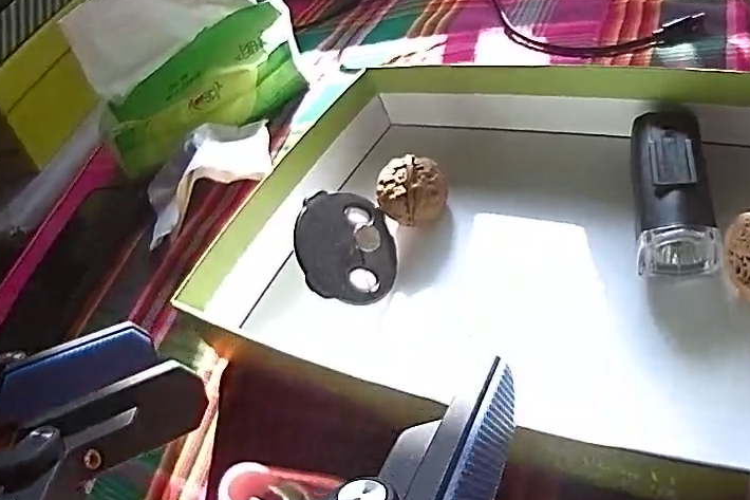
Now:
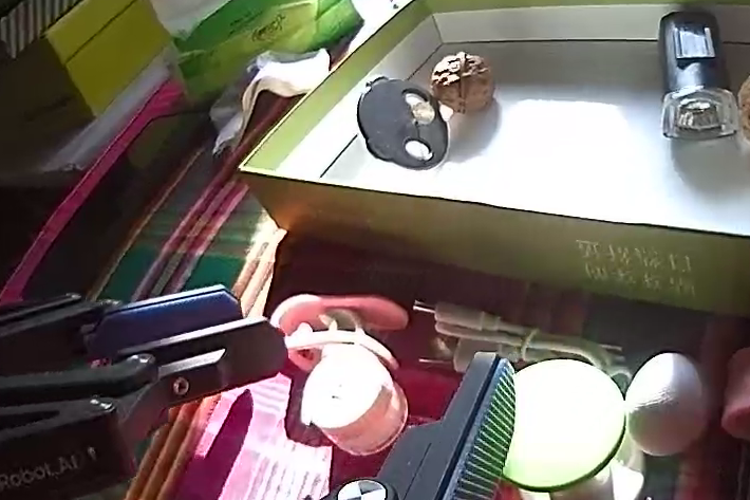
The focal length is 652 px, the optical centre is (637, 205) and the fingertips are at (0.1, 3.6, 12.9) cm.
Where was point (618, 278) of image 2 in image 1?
[592, 476]
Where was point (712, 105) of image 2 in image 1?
[693, 243]
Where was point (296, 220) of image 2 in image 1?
[237, 351]
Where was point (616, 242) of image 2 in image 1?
[591, 456]
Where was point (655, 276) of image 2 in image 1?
[634, 481]
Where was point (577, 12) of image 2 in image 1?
[540, 103]
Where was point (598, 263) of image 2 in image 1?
[570, 464]
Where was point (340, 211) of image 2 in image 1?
[280, 366]
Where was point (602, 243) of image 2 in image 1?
[575, 454]
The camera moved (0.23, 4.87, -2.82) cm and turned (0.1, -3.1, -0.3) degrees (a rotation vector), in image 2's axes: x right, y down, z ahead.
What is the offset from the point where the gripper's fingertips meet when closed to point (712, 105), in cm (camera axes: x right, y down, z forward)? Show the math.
Match in image 1: (693, 243)
Lens distortion: small
With the camera's turn undone = (693, 243) rotated by (-0.1, 3.1, 0.3) degrees = (729, 245)
Disparity in y = 245 - 105 = 140 px
Pixels from centre = 245 - 205 = 40 px
Depth = (focal length * move down - pixels from centre * move ahead) / disparity = (652 * 4.87 - 40 * (-2.82)) / 140 = (3175.24 - (-112.8)) / 140 = 3288.04 / 140 = 23.5 cm
Right of the camera = (x - centre x) * depth / focal length = (712 - 637) * 23.5 / 652 = 2.7 cm
Down from the camera = (y - centre y) * depth / focal length = (105 - 205) * 23.5 / 652 = -3.6 cm
Offset = (right, down, depth) - fingertips = (2.7, -3.6, 23.5) - (0.1, 3.6, 12.9) = (2.6, -7.2, 10.6) cm
Between the fingers? no
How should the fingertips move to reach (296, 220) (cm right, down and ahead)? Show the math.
Match in image 1: (237, 351)
Lens distortion: too large to triangulate
Depth by eye ≈ 23.3 cm
Right of the camera ≈ -13.5 cm
Down from the camera ≈ 0.6 cm
Offset = (right, down, depth) - fingertips = (-13.5, 0.6, 23.3) - (0.1, 3.6, 12.9) = (-13.6, -3.0, 10.4) cm
Between the fingers? no
